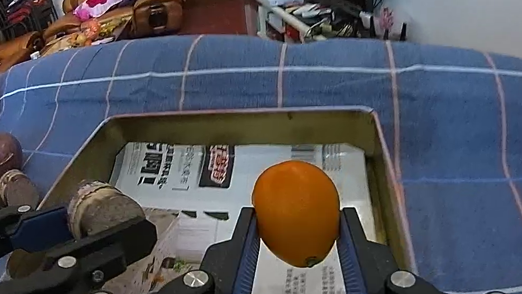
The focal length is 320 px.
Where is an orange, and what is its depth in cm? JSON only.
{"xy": [296, 212], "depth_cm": 10.6}
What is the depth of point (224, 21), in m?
3.306
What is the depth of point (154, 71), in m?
0.286
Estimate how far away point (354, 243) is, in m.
0.094
